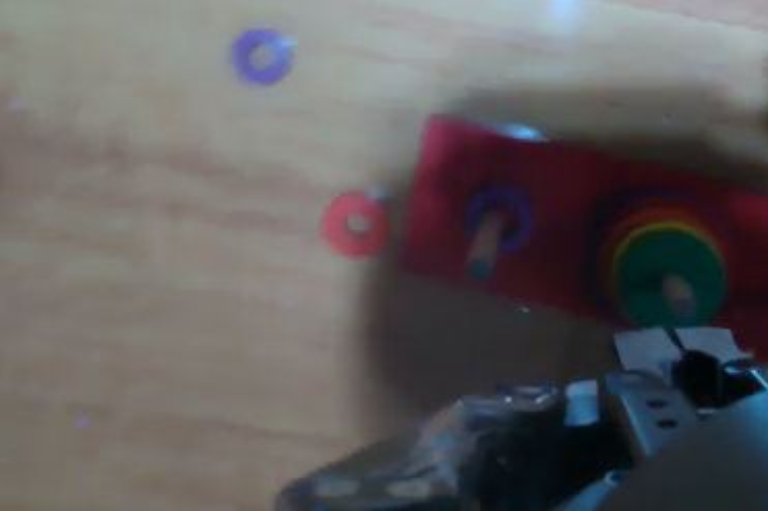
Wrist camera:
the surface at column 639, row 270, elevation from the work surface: 4 cm
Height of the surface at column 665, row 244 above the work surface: 4 cm
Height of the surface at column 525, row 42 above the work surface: 0 cm
